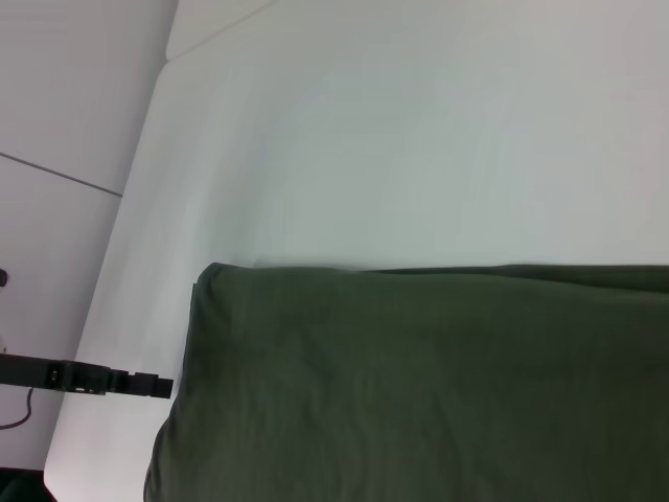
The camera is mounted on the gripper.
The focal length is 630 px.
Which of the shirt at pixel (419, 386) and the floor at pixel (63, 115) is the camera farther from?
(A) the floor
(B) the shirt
A
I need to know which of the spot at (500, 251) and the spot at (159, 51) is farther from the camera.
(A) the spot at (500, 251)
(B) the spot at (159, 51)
B
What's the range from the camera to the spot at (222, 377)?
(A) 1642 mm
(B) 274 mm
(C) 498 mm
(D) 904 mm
C
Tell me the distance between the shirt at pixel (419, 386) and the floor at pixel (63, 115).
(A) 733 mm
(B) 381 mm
A
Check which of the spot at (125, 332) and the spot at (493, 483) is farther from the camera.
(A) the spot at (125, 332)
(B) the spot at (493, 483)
A
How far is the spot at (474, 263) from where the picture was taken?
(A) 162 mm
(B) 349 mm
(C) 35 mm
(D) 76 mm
B
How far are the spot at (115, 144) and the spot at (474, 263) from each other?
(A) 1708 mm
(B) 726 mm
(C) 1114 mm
B
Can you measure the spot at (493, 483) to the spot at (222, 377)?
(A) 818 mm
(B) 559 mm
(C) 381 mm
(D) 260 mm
D
